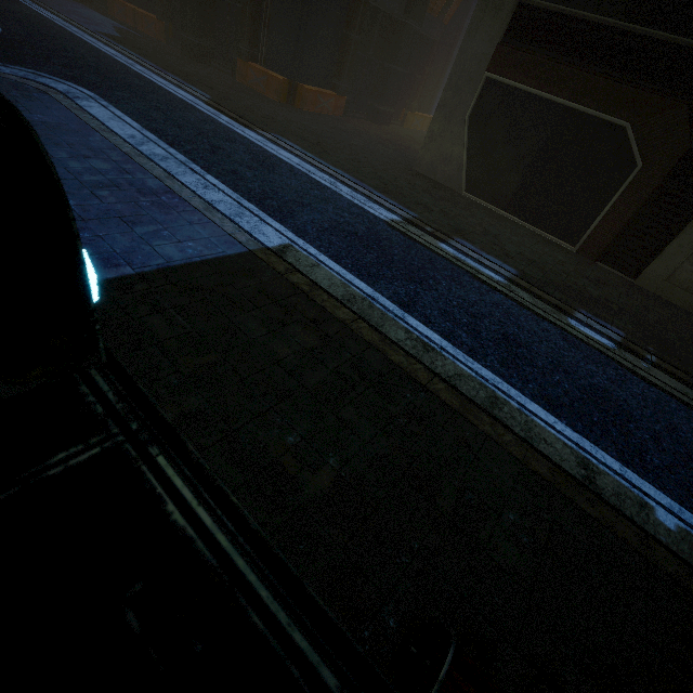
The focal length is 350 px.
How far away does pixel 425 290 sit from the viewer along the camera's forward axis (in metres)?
5.89

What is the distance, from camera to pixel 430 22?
17.6 m

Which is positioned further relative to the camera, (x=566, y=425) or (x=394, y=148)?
(x=394, y=148)

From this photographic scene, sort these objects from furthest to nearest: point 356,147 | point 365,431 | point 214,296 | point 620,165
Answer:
point 356,147
point 620,165
point 214,296
point 365,431

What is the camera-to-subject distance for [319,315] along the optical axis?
448 cm

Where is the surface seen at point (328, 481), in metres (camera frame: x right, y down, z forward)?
(-0.15, 1.10, 2.83)

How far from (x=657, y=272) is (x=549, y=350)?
7125 mm

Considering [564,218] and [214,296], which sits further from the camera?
[564,218]

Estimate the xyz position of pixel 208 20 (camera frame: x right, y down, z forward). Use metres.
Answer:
(-6.30, -14.91, 15.82)

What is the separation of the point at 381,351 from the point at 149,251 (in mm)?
3210

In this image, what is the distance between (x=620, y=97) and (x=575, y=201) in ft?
8.31

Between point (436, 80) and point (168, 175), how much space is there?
22640 mm

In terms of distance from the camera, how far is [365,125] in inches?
691

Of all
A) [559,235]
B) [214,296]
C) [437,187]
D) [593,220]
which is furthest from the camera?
[437,187]

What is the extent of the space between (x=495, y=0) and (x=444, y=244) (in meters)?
7.87

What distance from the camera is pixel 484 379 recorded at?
4.50 meters

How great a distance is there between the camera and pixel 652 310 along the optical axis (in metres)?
8.65

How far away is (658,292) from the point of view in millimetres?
9844

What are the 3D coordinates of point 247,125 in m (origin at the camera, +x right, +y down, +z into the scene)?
(-3.04, -6.80, 10.63)

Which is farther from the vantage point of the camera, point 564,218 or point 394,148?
point 394,148

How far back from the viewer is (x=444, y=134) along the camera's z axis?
11.8 meters

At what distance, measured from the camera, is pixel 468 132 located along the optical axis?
11.4 metres

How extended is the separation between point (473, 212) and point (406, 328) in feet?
25.1
